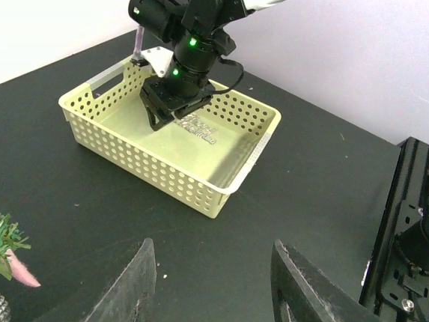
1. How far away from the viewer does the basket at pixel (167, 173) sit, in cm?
40.2
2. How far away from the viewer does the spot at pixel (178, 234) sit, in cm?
40.7
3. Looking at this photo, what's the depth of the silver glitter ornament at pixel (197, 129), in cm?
55.1
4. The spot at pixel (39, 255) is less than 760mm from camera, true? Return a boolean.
true
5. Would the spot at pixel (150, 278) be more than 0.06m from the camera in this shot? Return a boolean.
true
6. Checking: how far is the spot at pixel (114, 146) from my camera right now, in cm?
42.4
